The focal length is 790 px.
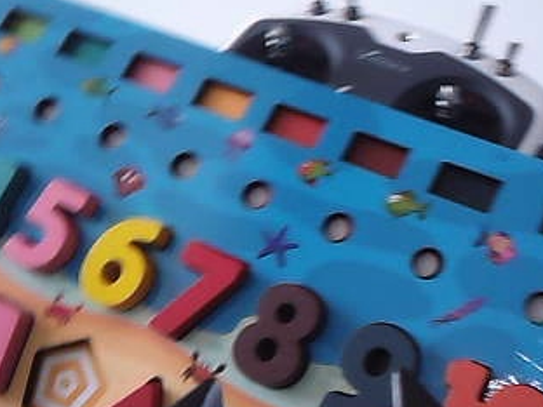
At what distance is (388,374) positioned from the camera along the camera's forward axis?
0.28 m

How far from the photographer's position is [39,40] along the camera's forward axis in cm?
39.5

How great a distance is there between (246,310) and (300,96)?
3.72 inches

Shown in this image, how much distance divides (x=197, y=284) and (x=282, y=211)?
4.5 cm

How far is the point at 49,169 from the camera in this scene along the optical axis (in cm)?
36.4

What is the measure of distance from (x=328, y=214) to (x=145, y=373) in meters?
0.10

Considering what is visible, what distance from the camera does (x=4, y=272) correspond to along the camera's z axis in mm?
351

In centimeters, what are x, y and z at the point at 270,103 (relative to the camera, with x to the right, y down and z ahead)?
(0.0, -4.2, 34.2)

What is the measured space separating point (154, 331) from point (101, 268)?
3.4 cm

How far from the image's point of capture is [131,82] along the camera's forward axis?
0.37 meters

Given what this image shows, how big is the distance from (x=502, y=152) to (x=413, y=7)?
231 millimetres

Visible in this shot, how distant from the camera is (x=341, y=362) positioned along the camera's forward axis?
0.28 metres

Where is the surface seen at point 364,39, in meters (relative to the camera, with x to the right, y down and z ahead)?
(0.045, -0.079, 0.384)

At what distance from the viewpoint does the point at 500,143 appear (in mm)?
333

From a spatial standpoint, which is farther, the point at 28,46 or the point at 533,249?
the point at 28,46

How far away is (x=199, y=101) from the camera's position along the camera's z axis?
0.36 meters

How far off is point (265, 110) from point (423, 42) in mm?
92

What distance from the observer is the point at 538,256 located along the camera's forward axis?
0.921 feet

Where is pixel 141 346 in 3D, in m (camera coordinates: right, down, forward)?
(-0.051, 0.057, 0.317)

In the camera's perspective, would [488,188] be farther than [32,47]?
No

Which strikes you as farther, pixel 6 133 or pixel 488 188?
pixel 6 133
